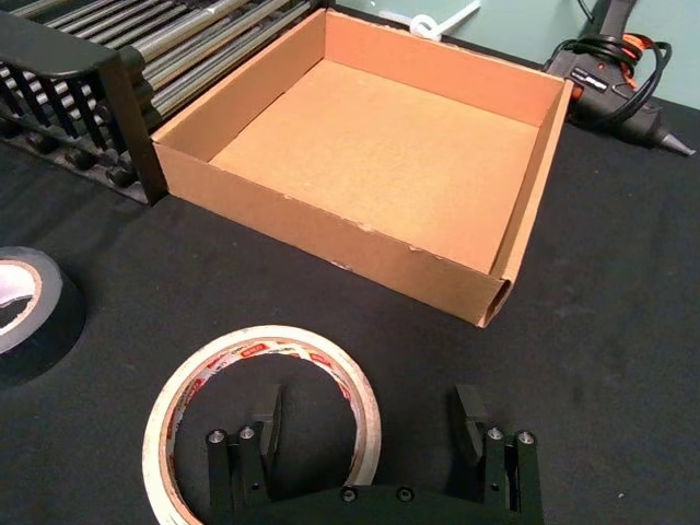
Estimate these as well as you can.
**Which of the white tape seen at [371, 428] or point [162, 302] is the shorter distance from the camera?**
That would be the white tape seen at [371, 428].

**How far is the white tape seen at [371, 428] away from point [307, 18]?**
Somewhere around 11.9 inches.

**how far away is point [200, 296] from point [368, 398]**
Approximately 3.9 inches.

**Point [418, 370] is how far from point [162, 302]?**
Looks like 5.0 inches.

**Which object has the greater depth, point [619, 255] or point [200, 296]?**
Looks like point [619, 255].

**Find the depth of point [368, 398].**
7.1 inches.

